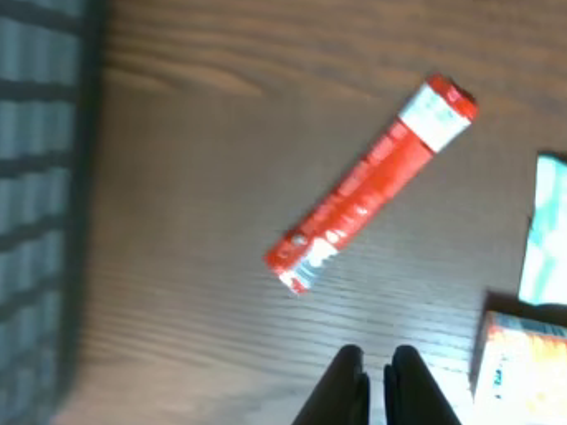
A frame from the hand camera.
The z-distance from the camera to the spot at 559,367 is 11.3in.
The z-distance from the camera to the spot at 511,389 is 11.7in.
The z-distance from the camera to the spot at 271,399 is 14.5in.
The z-distance from the camera to the spot at 546,35 is 11.1in.
The z-distance from the camera to the spot at 45,415 is 14.2in.
The z-distance from the camera to the spot at 554,45 is 11.1in.
From the viewpoint of this photo, the spot at 460,410 is 13.2in away.
The distance separating the spot at 271,399 and the spot at 460,410 is roughly 4.9in.
